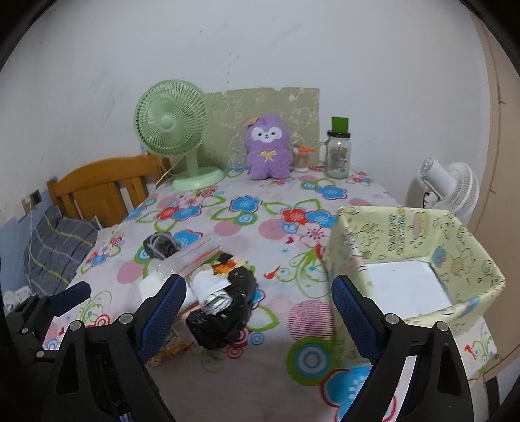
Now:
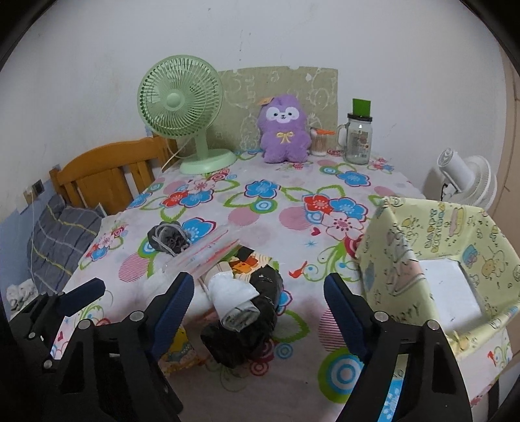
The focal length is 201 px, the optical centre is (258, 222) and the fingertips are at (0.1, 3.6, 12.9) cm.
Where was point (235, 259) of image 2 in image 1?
[217, 263]
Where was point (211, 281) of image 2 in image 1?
[195, 278]
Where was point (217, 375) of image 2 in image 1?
[199, 358]
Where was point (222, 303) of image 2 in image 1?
[202, 292]
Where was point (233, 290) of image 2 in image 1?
[211, 282]
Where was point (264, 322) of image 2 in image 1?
[238, 311]
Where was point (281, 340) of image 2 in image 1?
[254, 330]
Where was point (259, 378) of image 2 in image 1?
[235, 361]
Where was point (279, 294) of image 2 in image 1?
[253, 291]
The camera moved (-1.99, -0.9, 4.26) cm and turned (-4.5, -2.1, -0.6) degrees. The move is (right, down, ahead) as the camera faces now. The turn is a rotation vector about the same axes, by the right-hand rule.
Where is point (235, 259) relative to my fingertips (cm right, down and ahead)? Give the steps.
Match in image 1: (217, 263)
Lens distortion: small
Corrected for the turn = (217, 263) rotated by (4.5, 2.1, 0.6) degrees = (225, 246)
Disparity in y = 246 - 259 = -13 px
Pixels from centre = 246 - 222 = 24 px
Depth = (focal length · move down - pixels from centre · move ahead) / disparity = (201 · (-0.9) - 24 · 4.26) / (-13) = (-180.9 - 102.24) / (-13) = -283.14 / (-13) = 21.8 cm
Right of the camera = (x - centre x) · depth / focal length = (235 - 258) · 21.8 / 201 = -2.5 cm
Down from the camera = (y - centre y) · depth / focal length = (259 - 222) · 21.8 / 201 = 4.0 cm
From the fingertips = (right, down, depth) - fingertips = (-2.5, 4.0, 21.8) - (0.1, 3.6, 12.9) = (-2.6, 0.4, 8.9) cm
Between the fingers? no
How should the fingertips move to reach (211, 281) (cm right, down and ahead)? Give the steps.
Match in image 1: (195, 278)
Lens distortion: small
Corrected for the turn = (195, 278) rotated by (4.5, 2.1, 0.6) degrees = (204, 260)
Disparity in y = 260 - 281 = -21 px
Pixels from centre = 260 - 222 = 38 px
Depth = (focal length · move down - pixels from centre · move ahead) / disparity = (201 · (-0.9) - 38 · 4.26) / (-21) = (-180.9 - 161.88) / (-21) = -342.78 / (-21) = 16.3 cm
Right of the camera ≈ -4.0 cm
Down from the camera ≈ 5.1 cm
From the fingertips = (right, down, depth) - fingertips = (-4.0, 5.1, 16.3) - (0.1, 3.6, 12.9) = (-4.1, 1.5, 3.4) cm
Between the fingers? no
